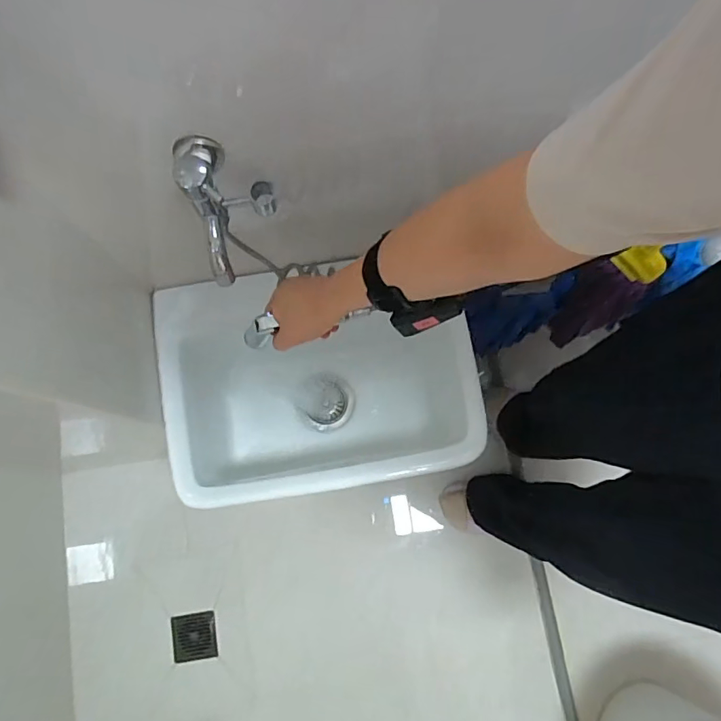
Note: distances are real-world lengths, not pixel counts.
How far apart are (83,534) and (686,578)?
1.208 metres

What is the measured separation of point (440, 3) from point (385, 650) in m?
1.397

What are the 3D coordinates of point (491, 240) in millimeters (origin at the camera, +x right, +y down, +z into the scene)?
(85, -78, 337)

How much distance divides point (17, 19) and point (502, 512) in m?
1.073

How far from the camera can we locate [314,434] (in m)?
0.976

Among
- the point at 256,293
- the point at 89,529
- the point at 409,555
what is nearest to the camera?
the point at 256,293

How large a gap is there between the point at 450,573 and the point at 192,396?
2.763 ft

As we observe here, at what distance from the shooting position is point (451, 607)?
1.348 m

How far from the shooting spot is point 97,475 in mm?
1178

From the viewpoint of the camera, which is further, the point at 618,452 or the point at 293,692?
the point at 293,692

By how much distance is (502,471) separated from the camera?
1.213m

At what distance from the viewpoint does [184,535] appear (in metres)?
1.185

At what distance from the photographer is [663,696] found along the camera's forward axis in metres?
1.046

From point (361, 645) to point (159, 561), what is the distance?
22.47 inches

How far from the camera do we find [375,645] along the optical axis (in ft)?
4.294

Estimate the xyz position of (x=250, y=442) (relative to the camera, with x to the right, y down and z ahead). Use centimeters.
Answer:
(-21.0, 15.9, 93.8)

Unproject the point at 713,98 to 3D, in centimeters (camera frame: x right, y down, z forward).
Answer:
(13.3, -9.8, 20.0)

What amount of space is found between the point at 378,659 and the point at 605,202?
53.80 inches

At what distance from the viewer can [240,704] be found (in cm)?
125.2

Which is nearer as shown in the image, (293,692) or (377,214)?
(377,214)

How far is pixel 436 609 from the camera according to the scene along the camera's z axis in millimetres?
1352

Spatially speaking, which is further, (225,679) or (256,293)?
(225,679)

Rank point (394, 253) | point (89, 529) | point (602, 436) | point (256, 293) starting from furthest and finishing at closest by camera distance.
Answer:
point (89, 529) → point (256, 293) → point (602, 436) → point (394, 253)
